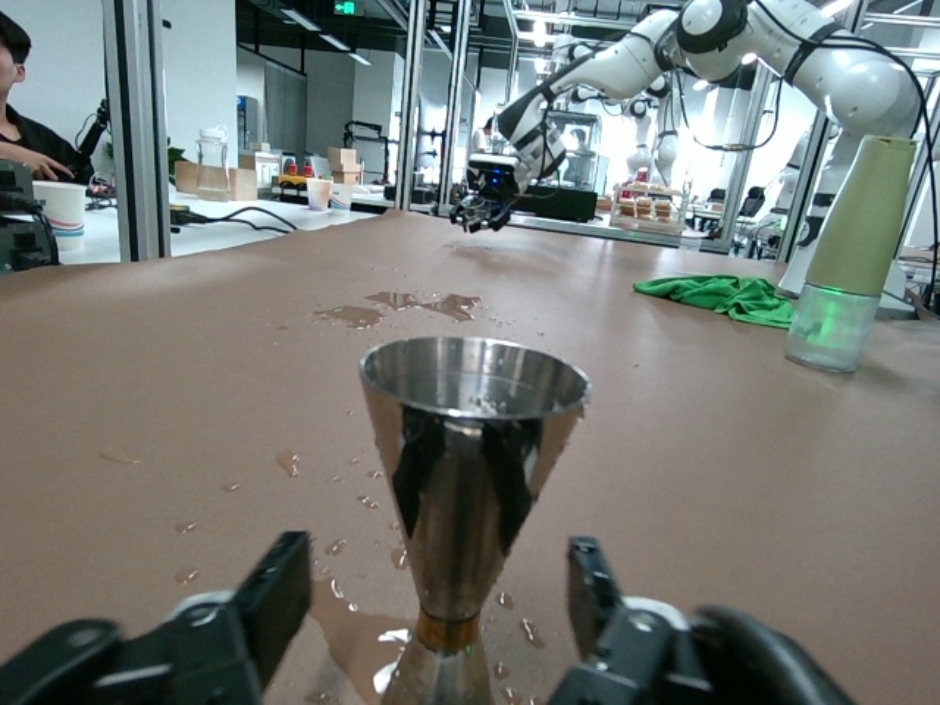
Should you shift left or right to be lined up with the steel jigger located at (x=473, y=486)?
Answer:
Right
